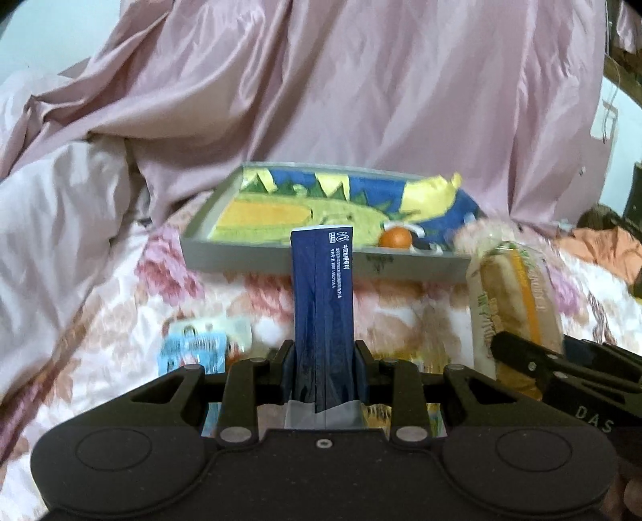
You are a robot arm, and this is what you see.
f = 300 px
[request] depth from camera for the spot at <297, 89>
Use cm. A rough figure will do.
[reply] 49 centimeters.
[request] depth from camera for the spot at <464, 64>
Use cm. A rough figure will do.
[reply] 41 centimeters.
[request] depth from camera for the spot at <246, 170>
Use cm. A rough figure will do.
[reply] 44 centimeters.
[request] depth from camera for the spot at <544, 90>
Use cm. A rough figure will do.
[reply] 44 centimeters.
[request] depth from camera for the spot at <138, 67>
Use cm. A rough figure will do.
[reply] 34 centimeters.
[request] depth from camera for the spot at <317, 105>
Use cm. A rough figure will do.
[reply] 51 centimeters.
